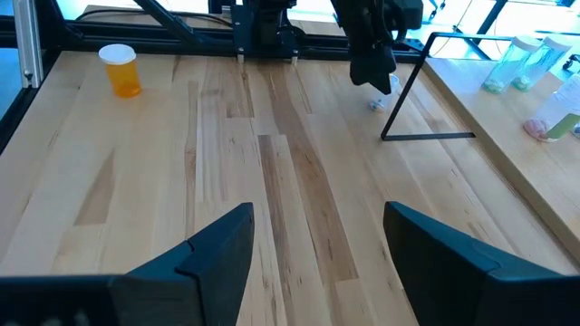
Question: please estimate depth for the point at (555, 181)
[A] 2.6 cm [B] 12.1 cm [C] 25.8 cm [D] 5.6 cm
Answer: C

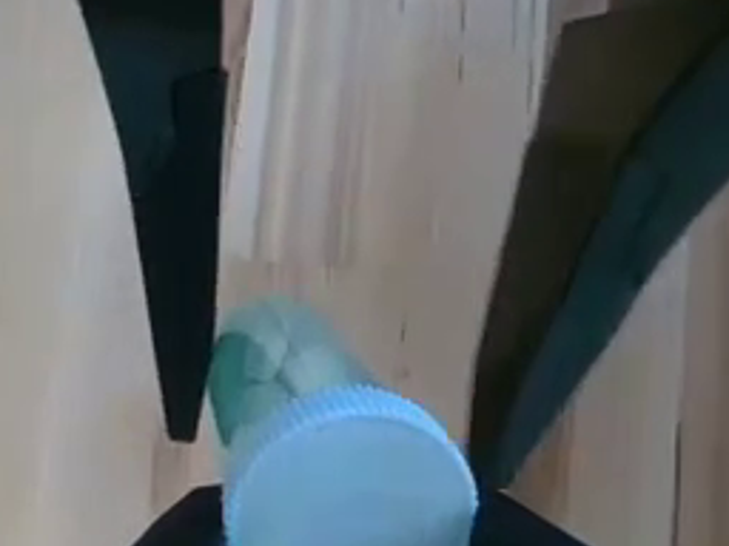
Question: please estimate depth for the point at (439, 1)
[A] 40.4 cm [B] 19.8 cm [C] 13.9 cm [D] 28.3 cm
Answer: D

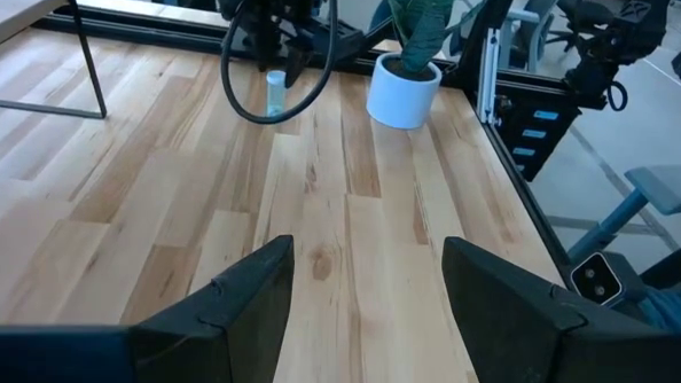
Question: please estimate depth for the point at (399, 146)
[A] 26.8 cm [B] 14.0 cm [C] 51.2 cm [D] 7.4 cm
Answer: C

